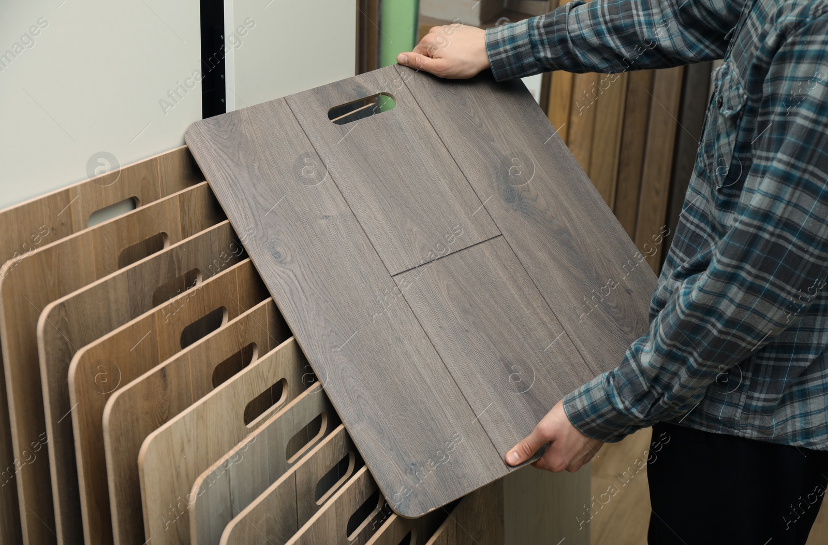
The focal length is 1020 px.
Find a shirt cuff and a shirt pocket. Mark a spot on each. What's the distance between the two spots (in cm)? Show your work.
Shirt cuff: at (599, 411), depth ≈ 137.8 cm
Shirt pocket: at (723, 129), depth ≈ 135.3 cm
Gap across the image ≈ 41.0 cm
Depth gap = 137.8 - 135.3 = 2.5 cm
Straight-line distance = √(gap across the image² + depth gap²) = √(41.0² + 2.5²) = 41.1 cm
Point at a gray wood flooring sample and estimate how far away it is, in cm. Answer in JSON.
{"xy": [428, 265], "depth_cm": 154.0}
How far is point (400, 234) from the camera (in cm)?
154.9
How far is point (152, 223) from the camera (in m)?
1.476
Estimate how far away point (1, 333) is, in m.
1.303
